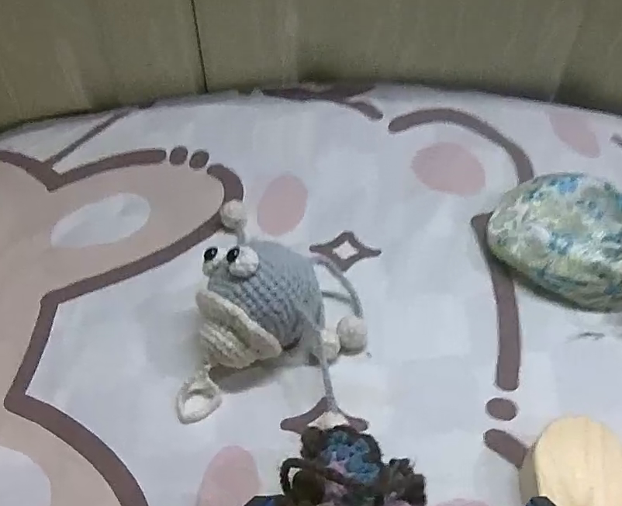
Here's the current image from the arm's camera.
Relative to the camera, is the point at (11, 312) nearer than the point at (613, 376)? Reply YES or NO.
Answer: NO.
Less than 10 centimetres between the lens and the point at (133, 313)? Reply YES or NO.
Answer: NO.
If I'm looking through this camera, how far away is the point at (271, 273)?
Answer: 24.9 centimetres.
Compute the depth of the point at (174, 386) in camera coordinates.
Answer: 26.8 centimetres.
From the viewpoint of this shot, is the point at (138, 75) under 23 centimetres away? Reply YES or NO.
Answer: NO.
Is the separation between the point at (400, 18) and the camera under 30 centimetres? Reply YES or NO.
Answer: NO.
